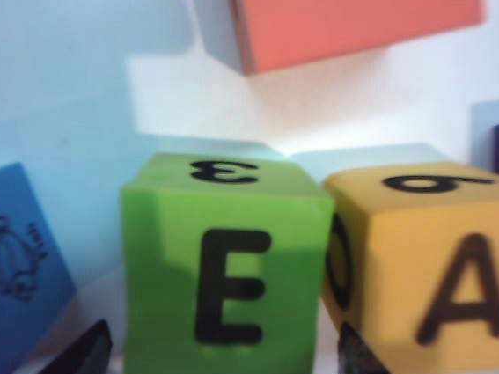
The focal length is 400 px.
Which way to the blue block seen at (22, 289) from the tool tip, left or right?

Left

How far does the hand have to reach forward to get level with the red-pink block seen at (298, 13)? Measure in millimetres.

23 millimetres

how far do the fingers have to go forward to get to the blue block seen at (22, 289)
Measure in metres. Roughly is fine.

0.02 metres

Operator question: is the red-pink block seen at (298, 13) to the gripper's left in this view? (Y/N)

N

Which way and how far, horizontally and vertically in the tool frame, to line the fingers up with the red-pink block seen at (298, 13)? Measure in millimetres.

Right by 17 millimetres, then up by 69 millimetres

